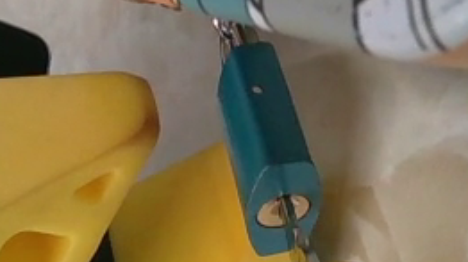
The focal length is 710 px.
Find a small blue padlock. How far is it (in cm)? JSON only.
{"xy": [275, 170], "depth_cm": 10.1}
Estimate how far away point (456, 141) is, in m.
0.13
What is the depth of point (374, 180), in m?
0.15
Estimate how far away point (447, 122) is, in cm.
13.7
